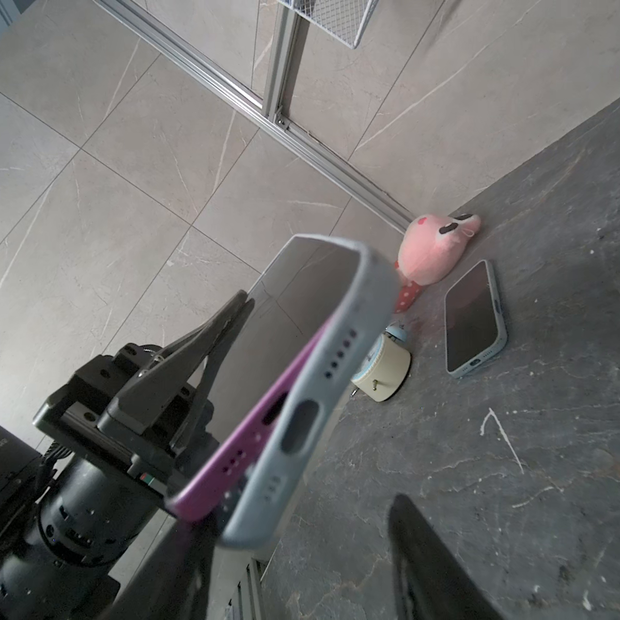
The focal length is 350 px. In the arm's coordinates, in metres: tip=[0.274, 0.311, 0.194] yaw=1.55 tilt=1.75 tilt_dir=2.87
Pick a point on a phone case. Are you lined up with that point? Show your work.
Phone case: pixel (298, 420)
Spot straight below the gripper: below the picture
Gap right in the picture ≈ 0.028 m
Gap up in the picture ≈ -0.022 m, ignoring height (the point only appears above the landing spot because of the viewpoint)
Picture right, in the arm's axes = (cos(yaw), sin(yaw)) = (cos(1.55), sin(1.55)) = (0.021, 1.000)
Picture up, in the arm's axes = (-sin(yaw), cos(yaw)) = (-1.000, 0.021)
Move = gap right × picture right + gap up × picture up = 0.028 × (0.021, 1.000) + (-0.022) × (-1.000, 0.021) = (0.023, 0.028) m
New position = tip + move = (0.274, 0.311) + (0.023, 0.028) = (0.297, 0.339) m
Distance to move = √(0.023² + 0.028²) = 0.036 m
Lined up (within 0.02 m)? 0.036 ≥ 0.02, so no
